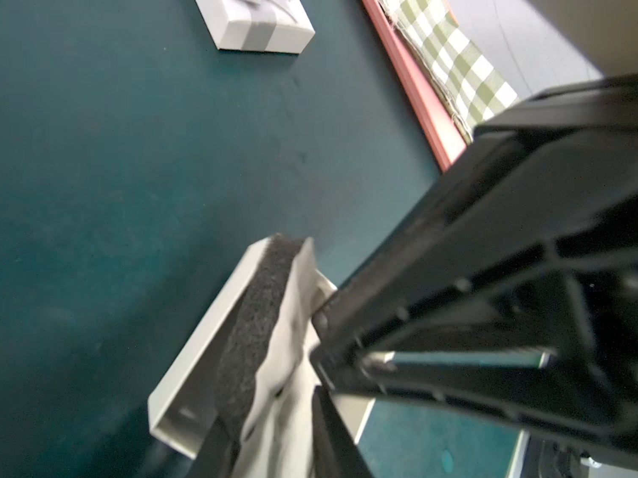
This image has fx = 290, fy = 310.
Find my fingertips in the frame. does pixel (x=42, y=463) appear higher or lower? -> lower
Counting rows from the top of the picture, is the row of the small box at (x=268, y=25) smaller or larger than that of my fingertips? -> smaller
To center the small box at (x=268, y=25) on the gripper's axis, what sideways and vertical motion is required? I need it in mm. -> left by 5 mm, then up by 122 mm
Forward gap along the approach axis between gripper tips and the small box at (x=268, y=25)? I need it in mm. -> approximately 152 mm
